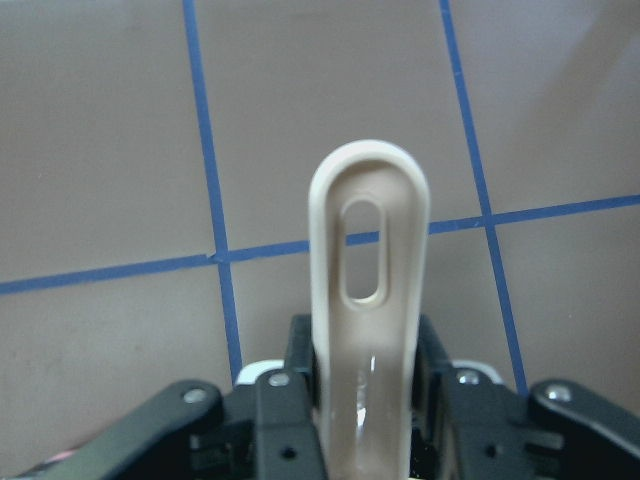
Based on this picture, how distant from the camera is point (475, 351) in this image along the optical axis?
0.389 m

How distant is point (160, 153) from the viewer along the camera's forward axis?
382mm

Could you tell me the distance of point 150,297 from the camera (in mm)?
362

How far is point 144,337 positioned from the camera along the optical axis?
35.6 centimetres

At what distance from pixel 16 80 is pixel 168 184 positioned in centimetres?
15.3

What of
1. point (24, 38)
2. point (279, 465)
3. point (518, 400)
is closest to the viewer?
point (279, 465)

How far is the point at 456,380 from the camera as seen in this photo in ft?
0.348

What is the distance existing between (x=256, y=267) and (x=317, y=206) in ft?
0.845

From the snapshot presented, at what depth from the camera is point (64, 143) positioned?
374mm

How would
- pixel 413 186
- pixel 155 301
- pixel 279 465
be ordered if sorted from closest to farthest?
1. pixel 279 465
2. pixel 413 186
3. pixel 155 301

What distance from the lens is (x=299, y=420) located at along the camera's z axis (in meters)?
0.092

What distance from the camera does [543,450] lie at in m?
0.103

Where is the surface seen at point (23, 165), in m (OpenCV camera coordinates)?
(-0.240, -0.058, 0.367)

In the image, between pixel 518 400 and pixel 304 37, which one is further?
pixel 304 37

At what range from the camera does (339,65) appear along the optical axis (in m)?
0.426

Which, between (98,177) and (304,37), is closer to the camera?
(98,177)

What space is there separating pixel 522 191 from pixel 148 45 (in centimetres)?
35.5

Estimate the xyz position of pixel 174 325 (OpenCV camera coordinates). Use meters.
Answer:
(-0.117, 0.068, 0.361)

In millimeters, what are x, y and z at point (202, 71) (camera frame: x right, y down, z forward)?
(-107, -146, 404)

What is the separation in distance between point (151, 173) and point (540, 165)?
34.6 centimetres

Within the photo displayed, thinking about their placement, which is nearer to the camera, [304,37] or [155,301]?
[155,301]

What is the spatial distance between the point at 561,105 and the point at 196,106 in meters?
0.342

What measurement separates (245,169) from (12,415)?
25.2 cm
